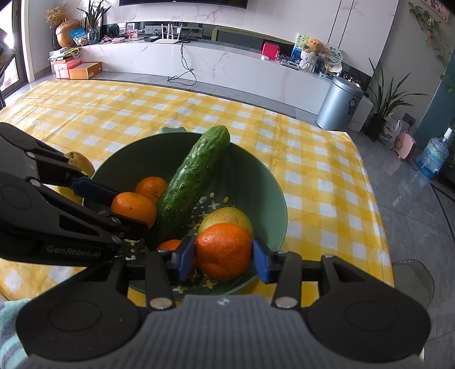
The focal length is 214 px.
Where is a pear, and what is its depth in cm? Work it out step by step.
Position in the image: (227, 215)
Edges: (202, 220), (250, 222)
Size in the image = sqrt((250 - 202)**2 + (222 - 220)**2) = 48 px
Real size ~ 4.8 cm
Distance = focal length * real size / size in the image = 214 * 4.8 / 48 = 21.4 cm
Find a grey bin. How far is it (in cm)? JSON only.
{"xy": [338, 103], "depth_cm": 122.4}
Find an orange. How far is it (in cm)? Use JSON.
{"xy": [133, 208], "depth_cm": 17.3}
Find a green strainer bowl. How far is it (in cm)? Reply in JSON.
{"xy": [255, 193], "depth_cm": 24.7}
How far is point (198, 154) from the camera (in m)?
0.224
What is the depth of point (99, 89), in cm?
49.0
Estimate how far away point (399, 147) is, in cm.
144.8
